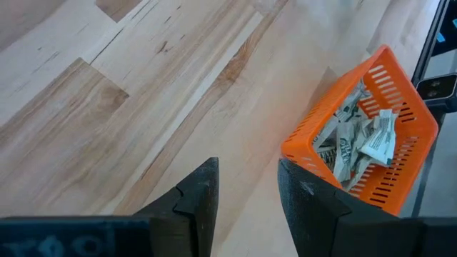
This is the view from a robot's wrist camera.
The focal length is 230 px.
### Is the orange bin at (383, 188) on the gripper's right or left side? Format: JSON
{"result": "right"}

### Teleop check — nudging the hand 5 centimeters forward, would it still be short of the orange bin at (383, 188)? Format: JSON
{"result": true}

